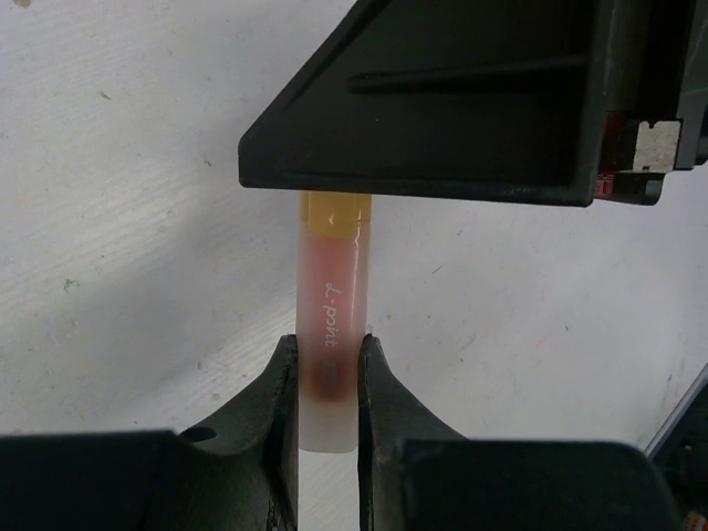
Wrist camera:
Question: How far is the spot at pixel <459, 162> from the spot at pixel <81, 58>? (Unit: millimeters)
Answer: Somewhere around 193 millimetres.

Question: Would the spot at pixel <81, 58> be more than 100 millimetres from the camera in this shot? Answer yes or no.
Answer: Yes

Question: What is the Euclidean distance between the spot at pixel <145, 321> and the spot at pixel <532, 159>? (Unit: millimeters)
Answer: They're about 189 millimetres apart.

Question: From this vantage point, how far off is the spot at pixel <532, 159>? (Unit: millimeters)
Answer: 93 millimetres, roughly.

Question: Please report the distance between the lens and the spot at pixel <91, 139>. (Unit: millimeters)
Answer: Roughly 197 millimetres.

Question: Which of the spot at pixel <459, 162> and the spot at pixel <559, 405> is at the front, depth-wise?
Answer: The nearer one is the spot at pixel <459, 162>.

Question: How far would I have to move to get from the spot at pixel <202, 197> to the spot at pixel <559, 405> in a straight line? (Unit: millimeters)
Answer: About 311 millimetres apart.

